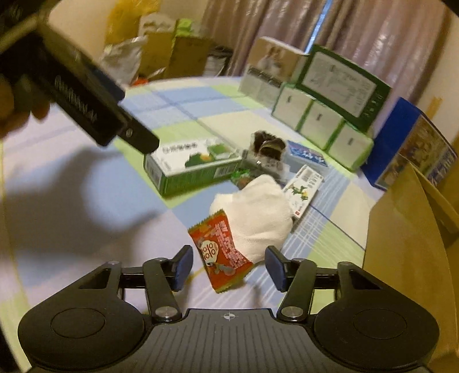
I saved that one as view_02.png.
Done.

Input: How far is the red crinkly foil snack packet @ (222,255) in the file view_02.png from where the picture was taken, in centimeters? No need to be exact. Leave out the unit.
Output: 18
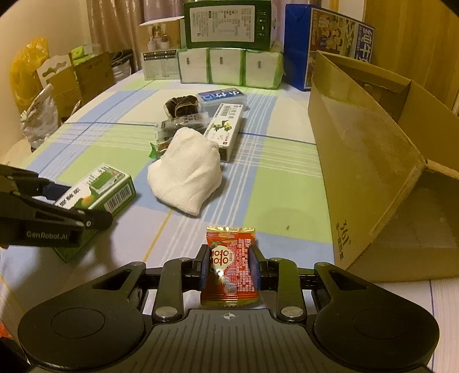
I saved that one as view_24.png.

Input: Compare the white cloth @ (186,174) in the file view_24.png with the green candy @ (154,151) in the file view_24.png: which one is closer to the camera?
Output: white cloth
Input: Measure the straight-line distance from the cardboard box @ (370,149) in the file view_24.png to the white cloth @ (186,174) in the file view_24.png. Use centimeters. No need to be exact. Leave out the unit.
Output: 17
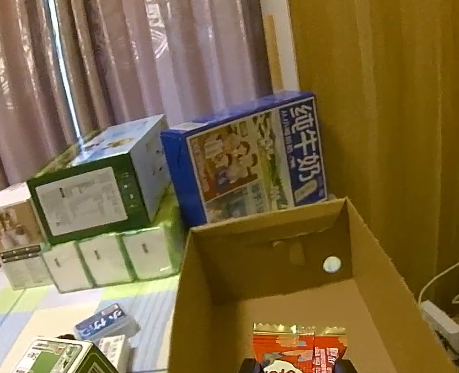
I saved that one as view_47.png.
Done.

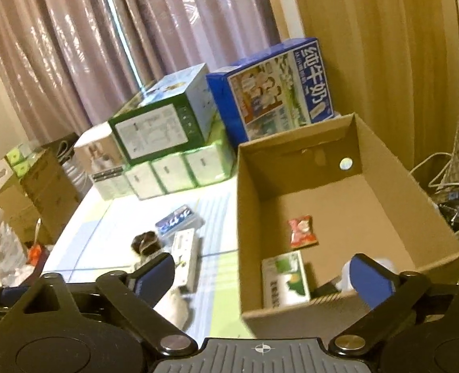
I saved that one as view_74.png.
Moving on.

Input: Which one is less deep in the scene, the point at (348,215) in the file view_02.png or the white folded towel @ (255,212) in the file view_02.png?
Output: white folded towel @ (255,212) in the file view_02.png
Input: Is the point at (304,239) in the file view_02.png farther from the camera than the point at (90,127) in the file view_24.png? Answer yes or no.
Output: no
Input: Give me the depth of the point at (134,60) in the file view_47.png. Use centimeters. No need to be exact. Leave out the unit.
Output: 162
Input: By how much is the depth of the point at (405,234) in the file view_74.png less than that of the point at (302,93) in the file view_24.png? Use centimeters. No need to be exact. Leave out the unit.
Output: 9
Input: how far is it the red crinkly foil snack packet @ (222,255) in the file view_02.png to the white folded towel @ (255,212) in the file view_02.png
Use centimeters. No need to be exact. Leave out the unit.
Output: 5
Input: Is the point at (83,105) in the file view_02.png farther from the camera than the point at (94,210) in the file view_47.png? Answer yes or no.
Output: no
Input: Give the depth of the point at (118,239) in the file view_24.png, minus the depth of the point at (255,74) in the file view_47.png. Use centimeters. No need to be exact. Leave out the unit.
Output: -140
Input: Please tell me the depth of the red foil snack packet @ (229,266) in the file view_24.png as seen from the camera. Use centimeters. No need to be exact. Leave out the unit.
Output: 14
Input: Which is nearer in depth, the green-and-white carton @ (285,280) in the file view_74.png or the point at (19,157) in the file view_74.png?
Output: green-and-white carton @ (285,280) in the file view_74.png
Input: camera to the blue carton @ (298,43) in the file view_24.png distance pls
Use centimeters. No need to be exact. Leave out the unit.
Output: 39
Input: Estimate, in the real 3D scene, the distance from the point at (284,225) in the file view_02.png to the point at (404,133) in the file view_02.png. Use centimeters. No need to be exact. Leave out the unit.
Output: 41
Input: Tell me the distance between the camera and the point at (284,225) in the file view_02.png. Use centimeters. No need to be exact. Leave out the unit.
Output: 20
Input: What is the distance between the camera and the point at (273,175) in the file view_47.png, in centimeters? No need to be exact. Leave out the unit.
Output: 75
